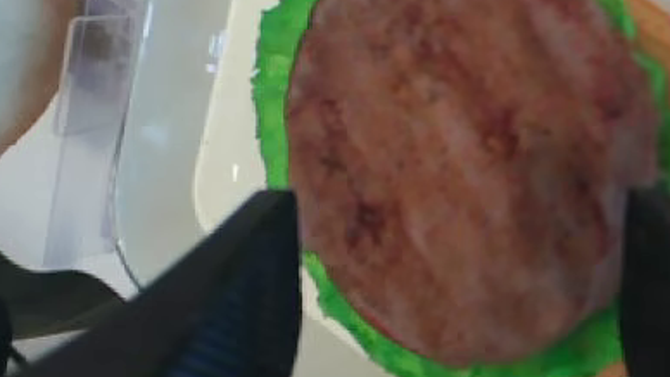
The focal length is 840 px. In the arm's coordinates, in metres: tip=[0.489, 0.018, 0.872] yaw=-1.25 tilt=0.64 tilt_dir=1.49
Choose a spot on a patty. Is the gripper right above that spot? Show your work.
Patty: at (470, 111)
Spot straight below the gripper: (573, 187)
Offset right in the image ≈ -0.020 m
Offset up in the image ≈ 0.013 m
Image right, in the arm's axes = (cos(yaw), sin(yaw)) = (cos(-1.25), sin(-1.25)) = (0.315, -0.949)
Image up, in the arm's axes = (-sin(yaw), cos(yaw)) = (0.949, 0.315)
Move = offset right * image right + offset up * image up = -0.020 * (0.315, -0.949) + 0.013 * (0.949, 0.315) = (0.006, 0.023) m
Goal = tip + move = (0.489, 0.018) + (0.006, 0.023) = (0.495, 0.041) m
Length of the move = sqrt(0.006^2 + 0.023^2) = 0.024 m
Lined up (within 0.02 m)? 0.024 >= 0.02, so no
